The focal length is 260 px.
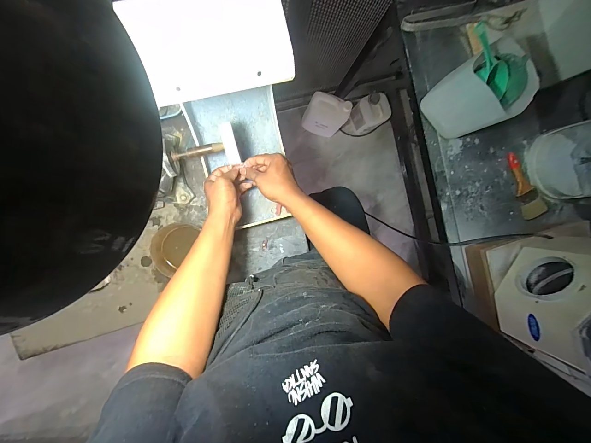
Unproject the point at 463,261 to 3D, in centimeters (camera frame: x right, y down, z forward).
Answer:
(47.8, 11.5, 73.9)

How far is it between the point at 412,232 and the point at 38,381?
1947 mm

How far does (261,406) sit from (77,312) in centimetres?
58.8

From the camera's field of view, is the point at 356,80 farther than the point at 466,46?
Yes

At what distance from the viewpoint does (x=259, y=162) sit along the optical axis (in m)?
0.516

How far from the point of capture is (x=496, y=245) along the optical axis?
685 millimetres

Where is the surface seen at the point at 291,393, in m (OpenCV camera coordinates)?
(-0.004, 0.162, 0.243)

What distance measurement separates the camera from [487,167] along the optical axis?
2.425 feet

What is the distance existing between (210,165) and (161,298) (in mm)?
348

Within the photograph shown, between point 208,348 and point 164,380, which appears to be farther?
point 208,348

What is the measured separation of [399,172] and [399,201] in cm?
15.7

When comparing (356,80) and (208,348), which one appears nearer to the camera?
(208,348)

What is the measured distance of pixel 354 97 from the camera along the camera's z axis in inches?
48.89

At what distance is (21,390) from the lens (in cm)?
120.6

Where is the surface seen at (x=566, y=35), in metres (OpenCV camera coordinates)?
(0.664, -0.455, 0.635)

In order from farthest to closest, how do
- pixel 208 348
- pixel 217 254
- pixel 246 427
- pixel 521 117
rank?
pixel 521 117 → pixel 217 254 → pixel 208 348 → pixel 246 427

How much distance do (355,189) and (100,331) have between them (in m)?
1.253

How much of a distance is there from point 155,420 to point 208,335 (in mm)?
128

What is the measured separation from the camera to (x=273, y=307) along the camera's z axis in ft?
1.137

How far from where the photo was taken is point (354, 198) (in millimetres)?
793

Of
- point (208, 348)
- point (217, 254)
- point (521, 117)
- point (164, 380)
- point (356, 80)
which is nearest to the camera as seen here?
point (164, 380)

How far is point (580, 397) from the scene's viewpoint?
229mm

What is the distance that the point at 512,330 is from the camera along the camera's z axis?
64.6 cm
